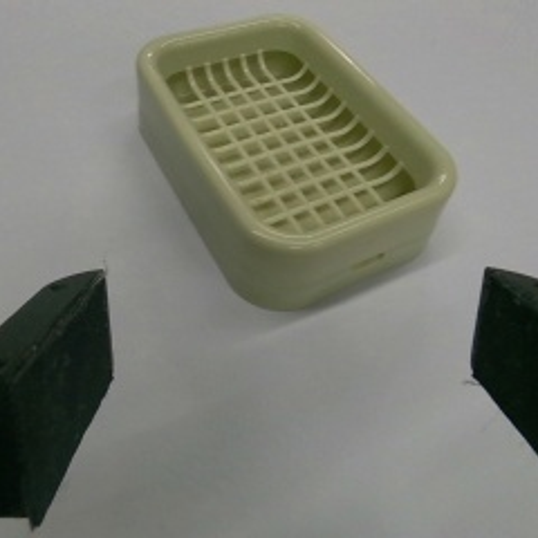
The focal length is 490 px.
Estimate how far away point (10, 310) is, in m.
0.16
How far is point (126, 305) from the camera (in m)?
0.17
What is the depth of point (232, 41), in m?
0.21
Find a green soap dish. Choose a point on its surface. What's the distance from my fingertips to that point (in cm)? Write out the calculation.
Where the fingertips would meet: at (283, 301), depth ≈ 11.4 cm
Green soap dish: at (310, 173), depth ≈ 18.4 cm
Ahead = object depth - fingertip depth = 18.4 - 11.4 = 7.0 cm
Right of the fingertips ≈ 1.6 cm
Down from the fingertips ≈ -4.4 cm
Straight-line distance = √(ahead² + right² + down²) = √(7.0² + 1.6² + (-4.4)²) = 8.4 cm
